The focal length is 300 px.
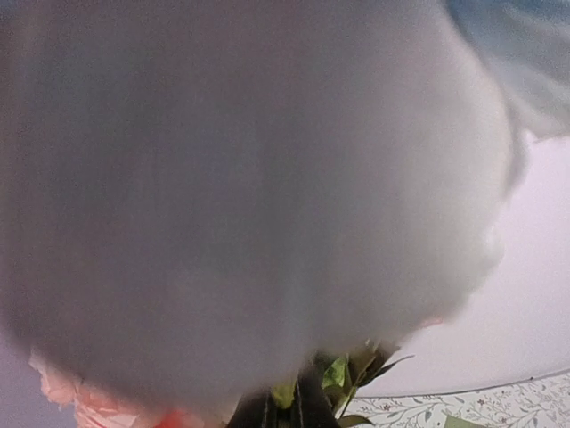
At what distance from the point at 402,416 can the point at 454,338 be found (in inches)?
7.73

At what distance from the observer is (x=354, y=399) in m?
0.547

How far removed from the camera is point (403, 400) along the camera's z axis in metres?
0.536

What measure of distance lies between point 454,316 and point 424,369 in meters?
0.143

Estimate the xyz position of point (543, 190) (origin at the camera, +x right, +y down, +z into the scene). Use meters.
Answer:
(0.475, -0.036, 0.409)

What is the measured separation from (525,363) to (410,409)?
338 millimetres

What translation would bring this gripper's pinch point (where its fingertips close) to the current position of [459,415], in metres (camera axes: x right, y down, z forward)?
(0.378, 0.389, 0.376)

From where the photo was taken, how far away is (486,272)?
45.7 cm

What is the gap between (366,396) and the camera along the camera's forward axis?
0.559m

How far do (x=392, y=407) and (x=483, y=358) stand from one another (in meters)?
0.232

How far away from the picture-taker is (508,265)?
45.4cm

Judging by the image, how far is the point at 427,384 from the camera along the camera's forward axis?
545mm

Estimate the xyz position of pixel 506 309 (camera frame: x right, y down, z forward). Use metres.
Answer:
(0.457, 0.204, 0.481)

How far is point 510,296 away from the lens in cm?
47.2

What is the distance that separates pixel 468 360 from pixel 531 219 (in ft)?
1.076

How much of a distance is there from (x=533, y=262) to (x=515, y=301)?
0.090 m

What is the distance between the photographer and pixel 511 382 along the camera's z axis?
1.765 ft

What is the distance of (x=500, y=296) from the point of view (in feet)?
1.554

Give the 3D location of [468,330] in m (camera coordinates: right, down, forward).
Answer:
(0.372, 0.241, 0.498)
